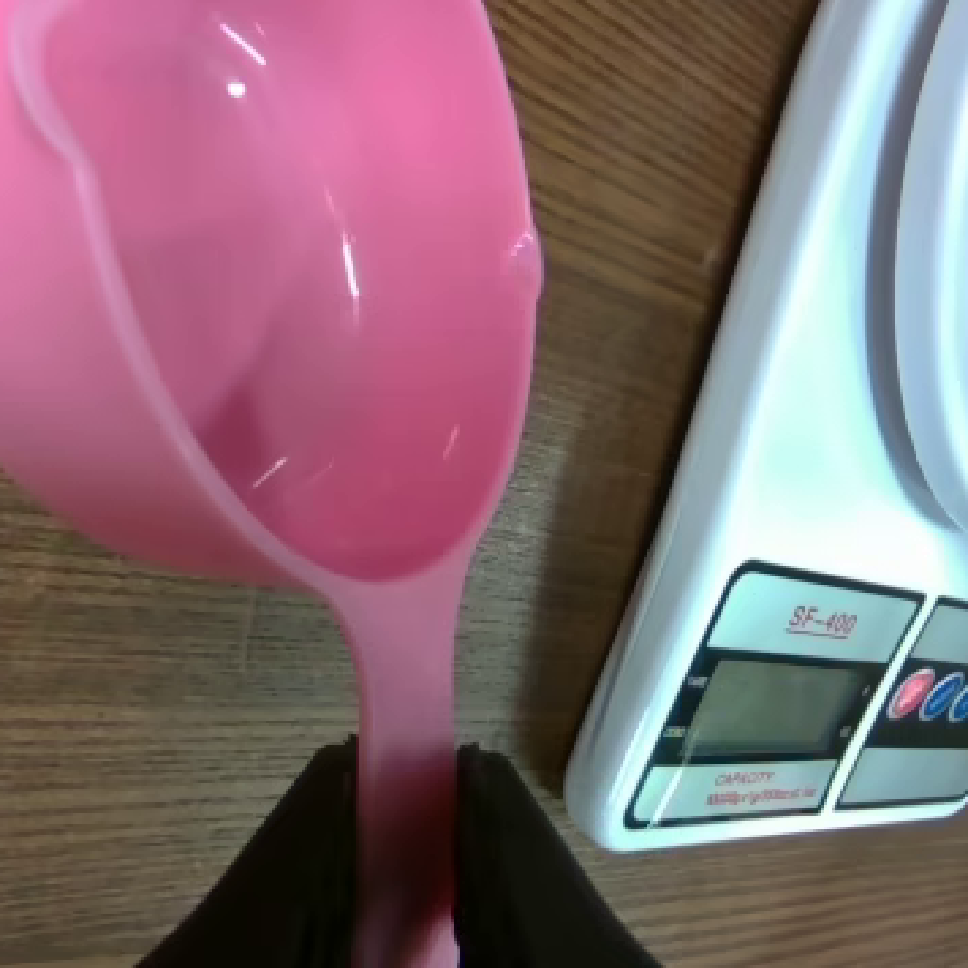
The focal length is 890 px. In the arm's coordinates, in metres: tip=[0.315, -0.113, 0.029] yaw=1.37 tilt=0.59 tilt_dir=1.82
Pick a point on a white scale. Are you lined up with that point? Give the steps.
White scale: at (866, 564)
Going straight down, the gripper lands at: (265, 650)
Gap right in the picture ≈ 0.117 m
Gap up in the picture ≈ 0.002 m
Picture right, in the arm's axes = (cos(yaw), sin(yaw)) = (cos(1.37), sin(1.37)) = (0.199, 0.980)
Picture up, in the arm's axes = (-sin(yaw), cos(yaw)) = (-0.980, 0.199)
Move = gap right × picture right + gap up × picture up = 0.117 × (0.199, 0.980) + 0.002 × (-0.980, 0.199) = (0.021, 0.115) m
Goal = tip + move = (0.315, -0.113) + (0.021, 0.115) = (0.336, 0.002) m
Length of the move = √(0.021² + 0.115²) = 0.117 m
Lined up (within 0.02 m)? 0.117 ≥ 0.02, so no
